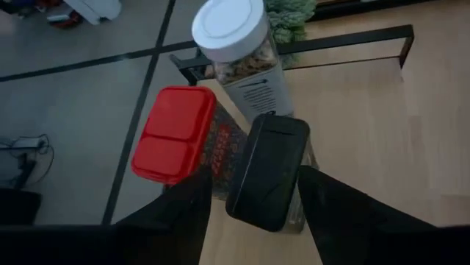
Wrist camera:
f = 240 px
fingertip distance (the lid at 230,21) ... 0.082 m.
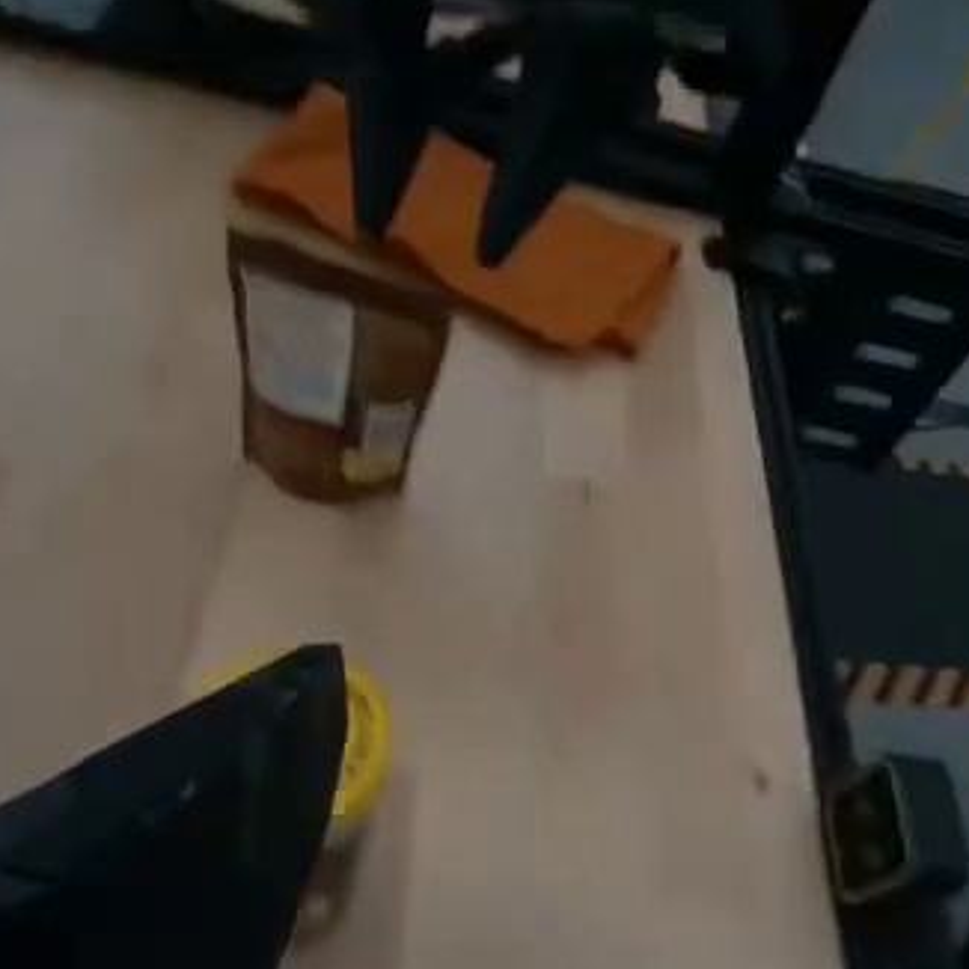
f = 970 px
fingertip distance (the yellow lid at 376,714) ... 0.152 m.
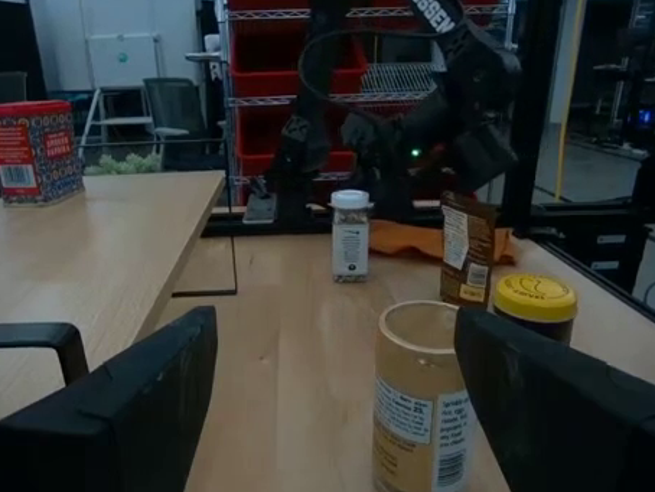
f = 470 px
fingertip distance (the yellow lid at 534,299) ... 0.230 m.
